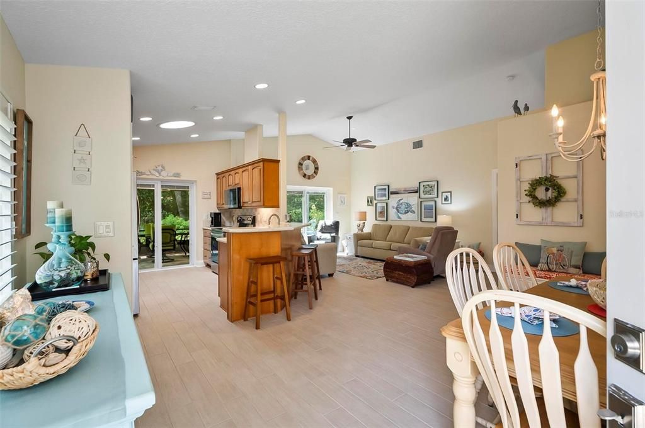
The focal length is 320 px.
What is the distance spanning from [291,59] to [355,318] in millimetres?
2827

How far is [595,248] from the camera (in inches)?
140

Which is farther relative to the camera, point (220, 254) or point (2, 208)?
point (220, 254)

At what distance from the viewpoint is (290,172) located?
348 inches

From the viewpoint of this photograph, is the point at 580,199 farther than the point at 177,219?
No

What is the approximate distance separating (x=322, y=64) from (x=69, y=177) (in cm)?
235

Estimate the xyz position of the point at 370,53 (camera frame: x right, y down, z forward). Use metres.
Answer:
(0.46, -1.53, 3.09)

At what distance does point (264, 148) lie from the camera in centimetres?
834

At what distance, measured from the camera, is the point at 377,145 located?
9.06m

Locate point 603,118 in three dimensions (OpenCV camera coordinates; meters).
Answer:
(1.73, -0.59, 1.99)

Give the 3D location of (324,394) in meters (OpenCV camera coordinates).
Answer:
(0.01, 1.24, 2.22)

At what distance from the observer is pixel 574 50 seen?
3.52m

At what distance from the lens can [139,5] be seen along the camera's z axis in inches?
71.7

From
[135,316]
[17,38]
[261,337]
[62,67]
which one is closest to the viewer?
[17,38]

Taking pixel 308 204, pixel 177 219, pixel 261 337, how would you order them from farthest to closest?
pixel 308 204 > pixel 177 219 > pixel 261 337

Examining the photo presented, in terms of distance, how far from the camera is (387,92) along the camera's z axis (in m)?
4.71

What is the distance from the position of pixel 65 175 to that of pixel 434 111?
6.02 metres

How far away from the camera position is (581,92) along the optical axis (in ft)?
11.7

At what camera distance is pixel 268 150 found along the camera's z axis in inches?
331

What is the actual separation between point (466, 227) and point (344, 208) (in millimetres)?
3734

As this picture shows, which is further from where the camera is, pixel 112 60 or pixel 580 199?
pixel 580 199

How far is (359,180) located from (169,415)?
27.2ft

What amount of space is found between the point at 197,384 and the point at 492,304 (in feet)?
7.11
